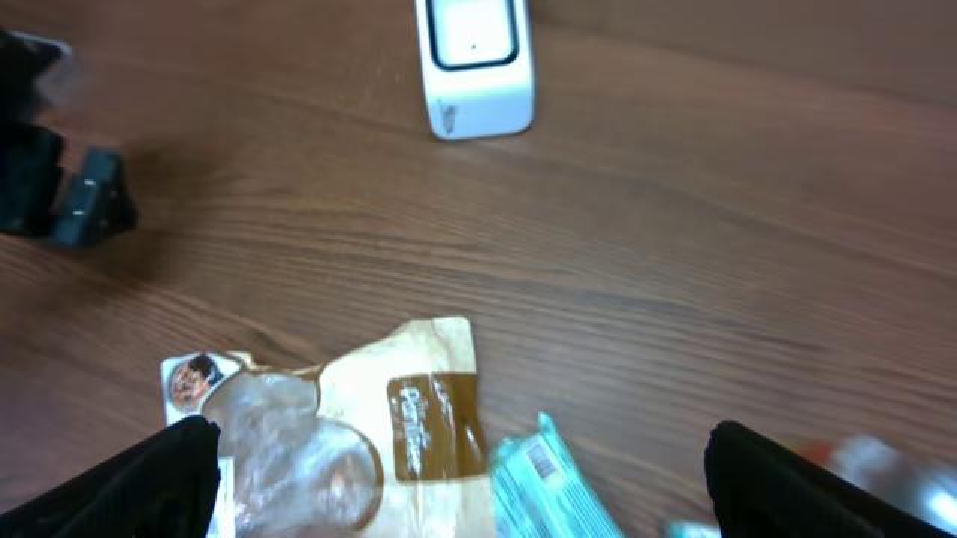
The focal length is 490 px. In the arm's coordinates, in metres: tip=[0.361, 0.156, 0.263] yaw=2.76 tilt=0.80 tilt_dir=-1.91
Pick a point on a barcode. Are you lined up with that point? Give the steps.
Barcode: at (540, 453)
Going straight down, the gripper lands at: (492, 450)
Gap right in the picture ≈ 0.032 m
Gap up in the picture ≈ -0.002 m
Picture right, in the arm's axes = (cos(yaw), sin(yaw)) = (cos(2.76), sin(2.76)) = (-0.928, 0.372)
Picture up, in the arm's axes = (-sin(yaw), cos(yaw)) = (-0.372, -0.928)
Move = gap right × picture right + gap up × picture up = 0.032 × (-0.928, 0.372) + (-0.002) × (-0.372, -0.928) = (-0.029, 0.014) m
New position = tip + move = (0.361, 0.156) + (-0.029, 0.014) = (0.332, 0.170) m
Distance to move = √((-0.029)² + 0.014²) = 0.032 m
Lined up (within 0.02 m)? 0.032 ≥ 0.02, so no
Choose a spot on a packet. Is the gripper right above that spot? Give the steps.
Packet: at (353, 461)
Going straight down, the gripper lands at: (492, 450)
Gap right in the picture ≈ -0.093 m
Gap up in the picture ≈ -0.008 m
Picture right, in the arm's axes = (cos(yaw), sin(yaw)) = (cos(2.76), sin(2.76)) = (-0.928, 0.372)
Picture up, in the arm's axes = (-sin(yaw), cos(yaw)) = (-0.372, -0.928)
Move = gap right × picture right + gap up × picture up = -0.093 × (-0.928, 0.372) + (-0.008) × (-0.372, -0.928) = (0.089, -0.027) m
New position = tip + move = (0.361, 0.156) + (0.089, -0.027) = (0.450, 0.129) m
Distance to move = √(0.089² + (-0.027)²) = 0.093 m
Lined up (within 0.02 m)? 0.093 ≥ 0.02, so no
